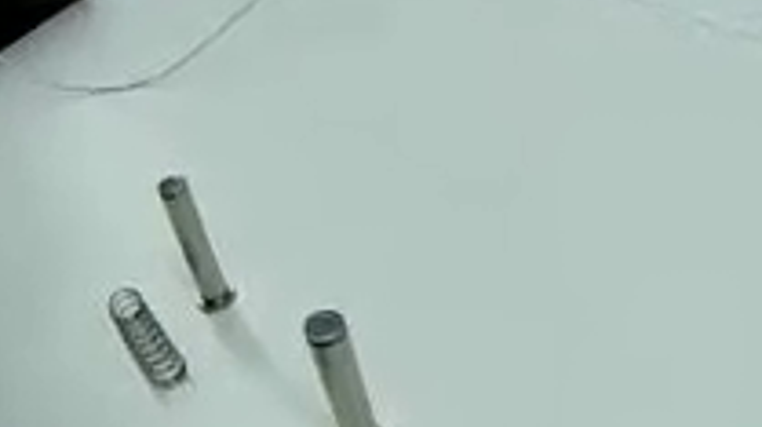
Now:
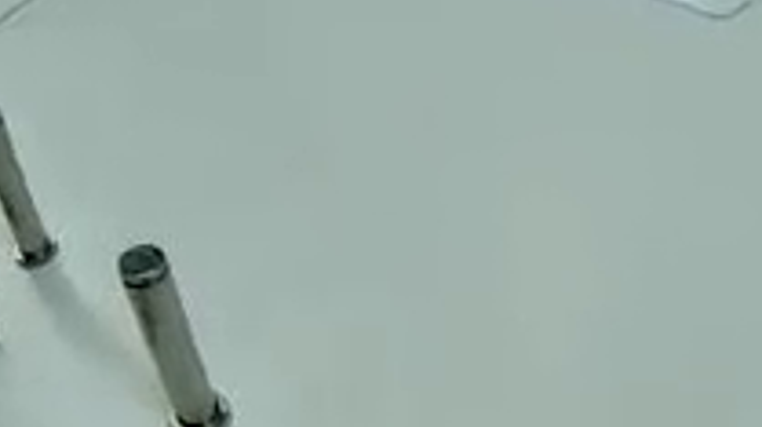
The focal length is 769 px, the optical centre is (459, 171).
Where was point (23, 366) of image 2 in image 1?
[210, 398]
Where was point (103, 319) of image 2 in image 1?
[280, 359]
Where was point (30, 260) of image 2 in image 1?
[211, 306]
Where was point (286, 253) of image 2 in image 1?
[446, 303]
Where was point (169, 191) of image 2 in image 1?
[340, 244]
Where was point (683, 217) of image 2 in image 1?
out of view
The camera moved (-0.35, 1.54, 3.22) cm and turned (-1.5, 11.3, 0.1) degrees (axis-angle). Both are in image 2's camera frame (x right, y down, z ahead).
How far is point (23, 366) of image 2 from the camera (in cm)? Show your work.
Match in image 1: (210, 398)
Lens distortion: too large to triangulate
Estimated depth ≈ 20.3 cm
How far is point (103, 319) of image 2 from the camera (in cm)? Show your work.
Match in image 1: (280, 359)
Lens distortion: too large to triangulate
Estimated depth ≈ 22.1 cm
